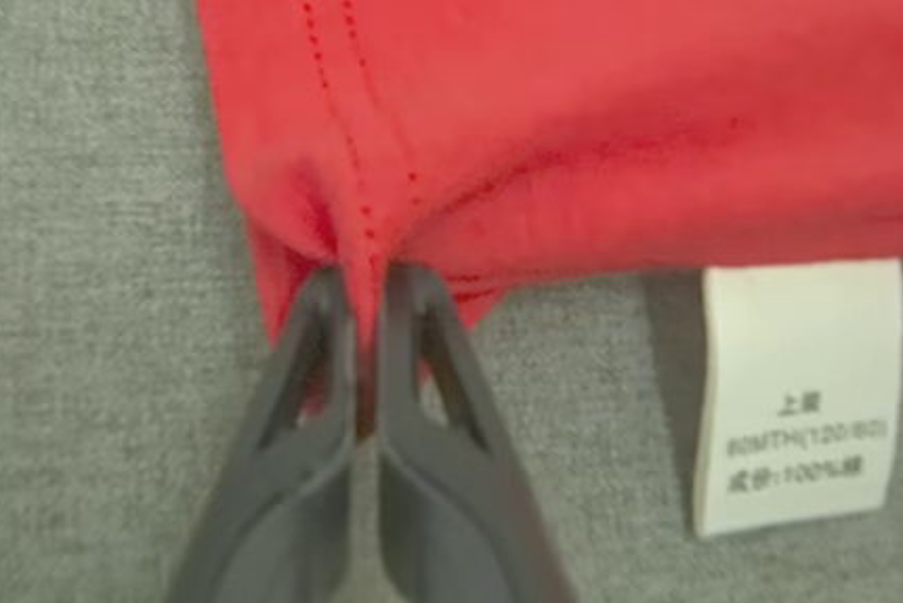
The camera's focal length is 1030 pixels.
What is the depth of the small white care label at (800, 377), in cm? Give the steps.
Physical size ≈ 3.0 cm
Edges: (793, 522), (806, 266)
Apparent size = √((806 − 793)² + (522 − 266)²) = 256 px
Depth = focal length × physical size / apparent size = 1030 × 3.0 / 256 = 12.1 cm
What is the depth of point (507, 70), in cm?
12.4
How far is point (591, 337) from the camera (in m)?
0.12
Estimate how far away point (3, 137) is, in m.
0.12
